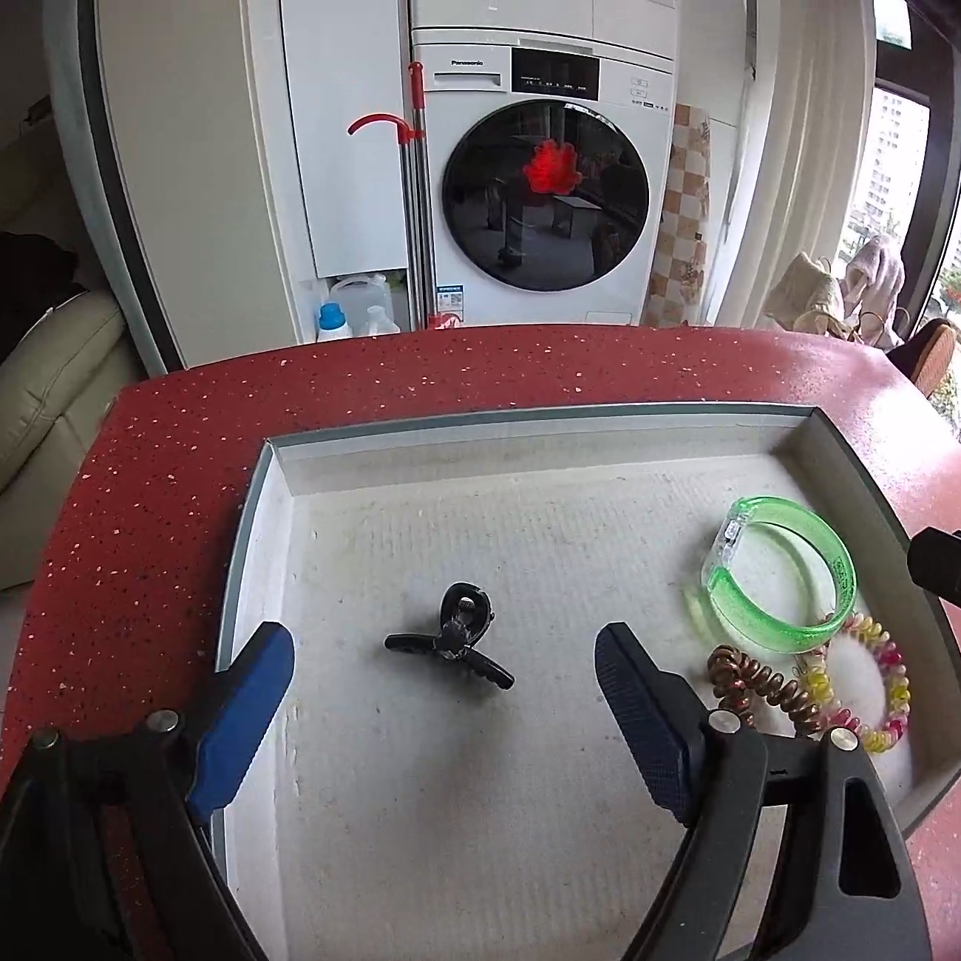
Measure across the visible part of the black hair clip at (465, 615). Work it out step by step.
Real span ≈ 2.5 cm
Edge pixels: (450, 660), (476, 586)
Apparent span = sqrt((476 - 450)^2 + (660 - 586)^2) = 78 px
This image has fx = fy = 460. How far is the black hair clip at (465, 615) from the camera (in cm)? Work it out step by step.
Distance from the camera = focal length * real span / apparent span = 460 * 2.5 / 78 = 14.7 cm
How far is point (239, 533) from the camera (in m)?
0.151
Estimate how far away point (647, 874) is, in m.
0.099
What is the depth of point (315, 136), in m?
0.719
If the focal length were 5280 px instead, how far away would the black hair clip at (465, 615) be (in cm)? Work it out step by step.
Distance from the camera = focal length * real span / apparent span = 5280 * 2.5 / 78 = 169.2 cm
